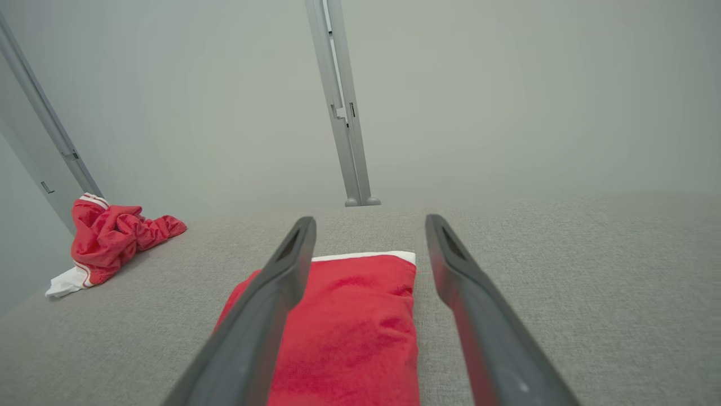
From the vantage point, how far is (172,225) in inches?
19.16

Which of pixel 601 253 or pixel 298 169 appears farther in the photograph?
pixel 298 169

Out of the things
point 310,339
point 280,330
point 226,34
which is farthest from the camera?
point 226,34

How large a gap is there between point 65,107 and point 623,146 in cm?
161.9

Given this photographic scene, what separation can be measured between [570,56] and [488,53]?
164mm

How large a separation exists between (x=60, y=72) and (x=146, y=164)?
0.38 m

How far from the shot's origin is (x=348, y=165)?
0.77 meters

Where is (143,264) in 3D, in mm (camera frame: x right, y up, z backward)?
(-331, -96, -415)

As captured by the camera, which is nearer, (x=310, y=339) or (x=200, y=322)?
(x=310, y=339)

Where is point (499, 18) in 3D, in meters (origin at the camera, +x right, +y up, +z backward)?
(0.283, 0.372, -0.555)

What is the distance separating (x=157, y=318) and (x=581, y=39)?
2.770ft

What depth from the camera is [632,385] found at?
0.17 meters

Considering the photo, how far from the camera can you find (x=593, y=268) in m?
0.27

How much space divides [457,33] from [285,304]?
0.67 m

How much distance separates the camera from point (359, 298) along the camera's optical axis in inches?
8.50

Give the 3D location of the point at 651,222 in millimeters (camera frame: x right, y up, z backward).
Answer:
(347, -25, -318)

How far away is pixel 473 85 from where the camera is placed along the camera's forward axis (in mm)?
620

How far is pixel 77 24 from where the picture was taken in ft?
2.44

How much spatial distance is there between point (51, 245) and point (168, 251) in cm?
63.9

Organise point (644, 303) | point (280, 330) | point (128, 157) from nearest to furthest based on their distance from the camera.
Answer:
1. point (280, 330)
2. point (644, 303)
3. point (128, 157)

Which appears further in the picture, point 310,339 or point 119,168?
point 119,168

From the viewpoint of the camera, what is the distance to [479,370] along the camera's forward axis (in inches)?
2.42

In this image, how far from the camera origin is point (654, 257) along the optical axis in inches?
10.48
